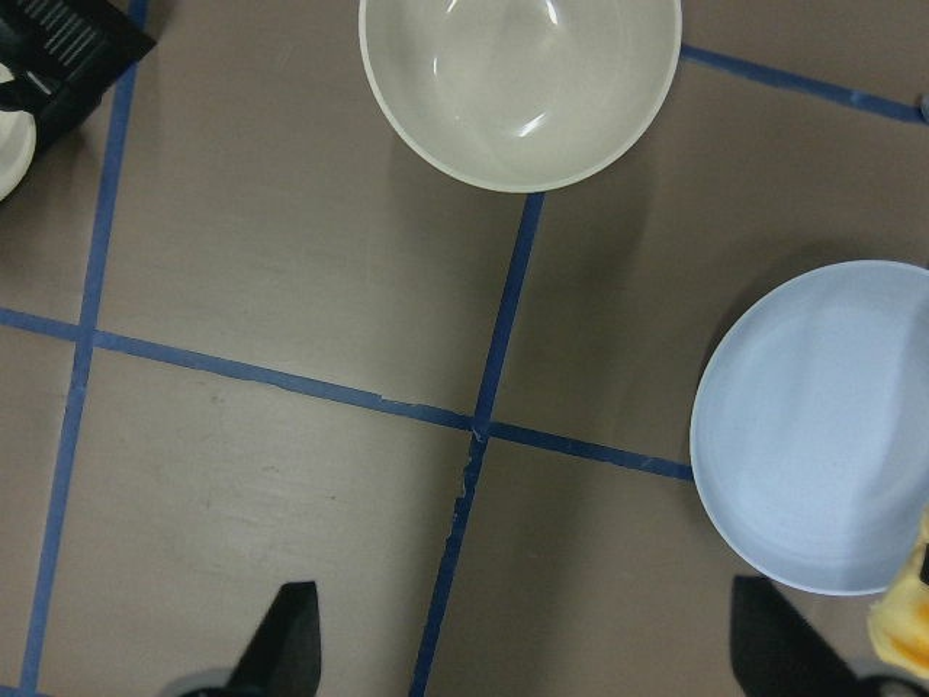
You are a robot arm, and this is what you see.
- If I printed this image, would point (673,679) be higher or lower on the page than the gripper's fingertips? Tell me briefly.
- Point (673,679) is lower in the image.
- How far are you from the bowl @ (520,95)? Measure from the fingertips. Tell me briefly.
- Measured from the fingertips, the bowl @ (520,95) is 294 mm away.
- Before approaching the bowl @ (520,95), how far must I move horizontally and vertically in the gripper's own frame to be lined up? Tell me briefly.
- You'd move 15 mm right and 175 mm up.
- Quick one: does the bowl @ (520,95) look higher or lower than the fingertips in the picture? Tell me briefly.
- In the picture, the bowl @ (520,95) appears higher than the fingertips.
